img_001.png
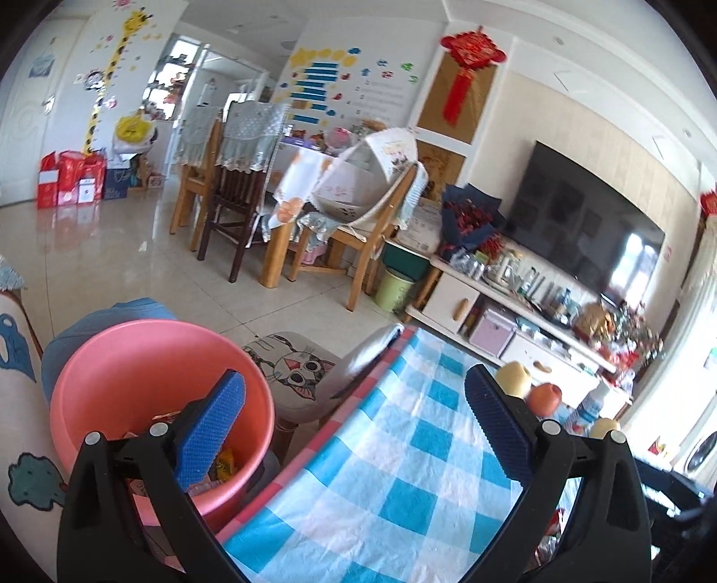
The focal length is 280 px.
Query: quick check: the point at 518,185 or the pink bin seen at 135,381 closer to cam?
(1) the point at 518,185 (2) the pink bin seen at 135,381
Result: 2
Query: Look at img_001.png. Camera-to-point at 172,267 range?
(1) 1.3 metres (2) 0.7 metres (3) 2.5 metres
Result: 1
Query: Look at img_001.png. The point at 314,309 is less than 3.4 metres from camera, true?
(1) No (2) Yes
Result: 2
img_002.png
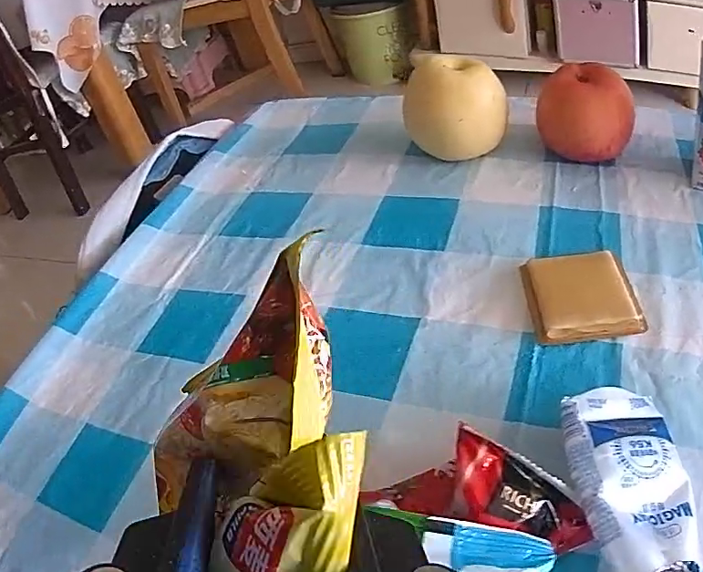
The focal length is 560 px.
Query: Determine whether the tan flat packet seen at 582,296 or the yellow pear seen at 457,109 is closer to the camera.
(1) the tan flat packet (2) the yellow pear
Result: 1
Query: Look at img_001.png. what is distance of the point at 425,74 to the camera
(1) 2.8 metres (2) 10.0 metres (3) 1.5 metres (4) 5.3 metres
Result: 3
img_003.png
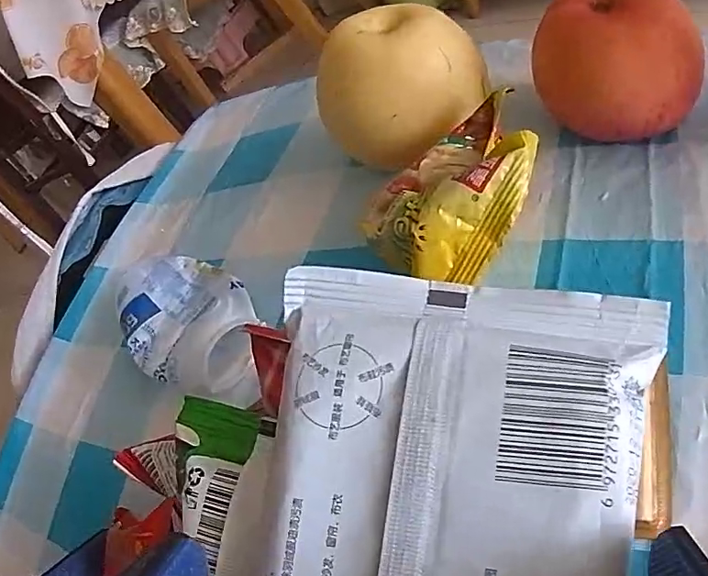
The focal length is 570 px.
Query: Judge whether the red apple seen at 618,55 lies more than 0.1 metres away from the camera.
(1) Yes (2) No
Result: 1
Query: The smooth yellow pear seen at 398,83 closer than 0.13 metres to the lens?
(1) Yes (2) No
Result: 2
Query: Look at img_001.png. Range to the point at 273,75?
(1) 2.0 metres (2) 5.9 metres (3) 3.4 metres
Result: 3
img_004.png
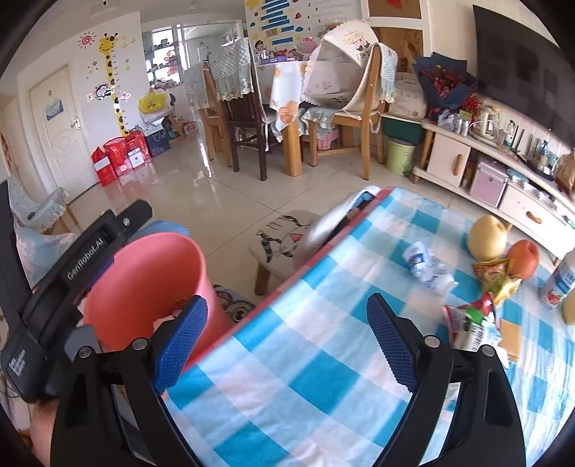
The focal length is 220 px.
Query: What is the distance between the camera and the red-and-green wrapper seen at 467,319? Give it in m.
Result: 0.2 metres
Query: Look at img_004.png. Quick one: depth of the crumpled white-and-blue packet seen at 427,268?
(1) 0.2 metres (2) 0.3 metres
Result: 2
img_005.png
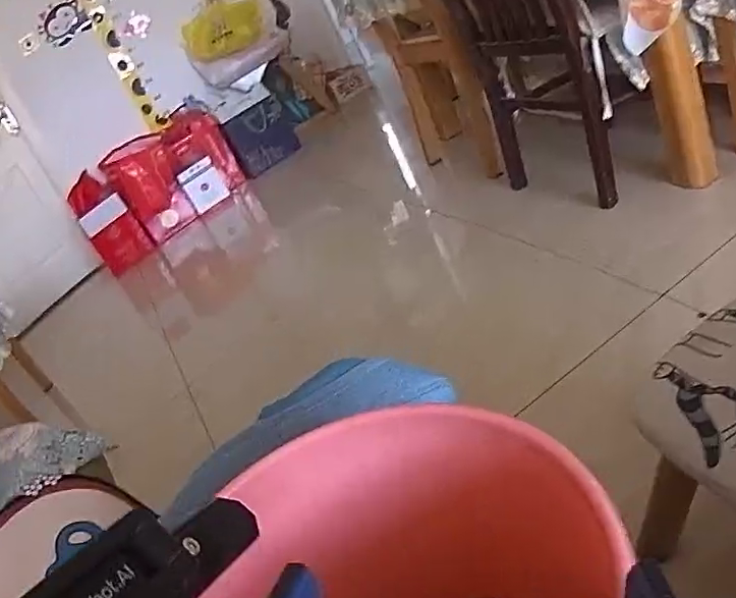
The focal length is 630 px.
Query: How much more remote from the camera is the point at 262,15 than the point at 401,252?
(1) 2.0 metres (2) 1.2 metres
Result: 2
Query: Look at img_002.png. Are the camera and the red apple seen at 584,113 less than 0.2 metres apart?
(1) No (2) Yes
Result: 1
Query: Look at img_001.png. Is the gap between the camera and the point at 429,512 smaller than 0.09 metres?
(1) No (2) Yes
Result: 1
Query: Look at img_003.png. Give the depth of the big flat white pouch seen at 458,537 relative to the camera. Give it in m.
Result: 0.1 metres
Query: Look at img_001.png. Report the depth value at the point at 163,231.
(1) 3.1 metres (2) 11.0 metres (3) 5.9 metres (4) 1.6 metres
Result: 4
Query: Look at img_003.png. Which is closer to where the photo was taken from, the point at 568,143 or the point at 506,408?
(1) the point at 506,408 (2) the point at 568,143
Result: 1
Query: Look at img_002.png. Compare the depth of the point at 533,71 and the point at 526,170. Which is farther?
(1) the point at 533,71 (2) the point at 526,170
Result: 1
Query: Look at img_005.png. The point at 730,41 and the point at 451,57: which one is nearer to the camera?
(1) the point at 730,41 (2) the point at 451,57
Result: 1
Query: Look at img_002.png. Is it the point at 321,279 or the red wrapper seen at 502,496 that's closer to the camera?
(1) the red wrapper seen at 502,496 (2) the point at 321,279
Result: 1
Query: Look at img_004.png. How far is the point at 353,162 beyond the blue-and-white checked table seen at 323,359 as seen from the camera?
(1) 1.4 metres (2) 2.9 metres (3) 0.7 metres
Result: 1
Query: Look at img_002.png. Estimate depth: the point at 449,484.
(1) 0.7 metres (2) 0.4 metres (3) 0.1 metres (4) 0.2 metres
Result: 4
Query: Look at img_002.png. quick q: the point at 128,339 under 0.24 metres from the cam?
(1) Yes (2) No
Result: 2
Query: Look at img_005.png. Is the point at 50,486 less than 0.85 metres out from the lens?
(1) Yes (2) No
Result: 1
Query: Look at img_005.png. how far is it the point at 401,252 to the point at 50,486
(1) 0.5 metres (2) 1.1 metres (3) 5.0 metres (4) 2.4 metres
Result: 2
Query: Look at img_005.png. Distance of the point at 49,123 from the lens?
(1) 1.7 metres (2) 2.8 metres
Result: 2
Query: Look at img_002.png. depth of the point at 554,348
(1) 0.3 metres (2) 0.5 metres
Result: 1
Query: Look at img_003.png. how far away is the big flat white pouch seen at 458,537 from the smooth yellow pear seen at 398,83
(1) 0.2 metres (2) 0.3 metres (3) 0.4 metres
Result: 1
